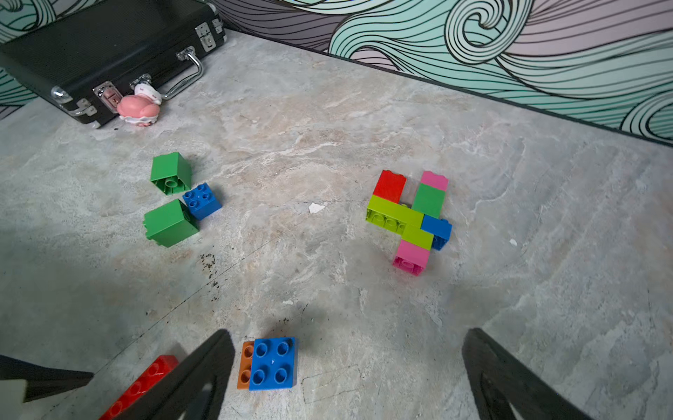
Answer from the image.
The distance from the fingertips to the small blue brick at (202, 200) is 11 inches.
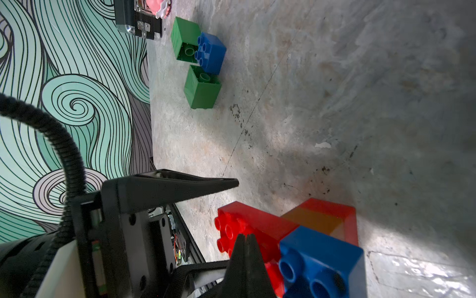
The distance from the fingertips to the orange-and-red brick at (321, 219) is 2 inches.
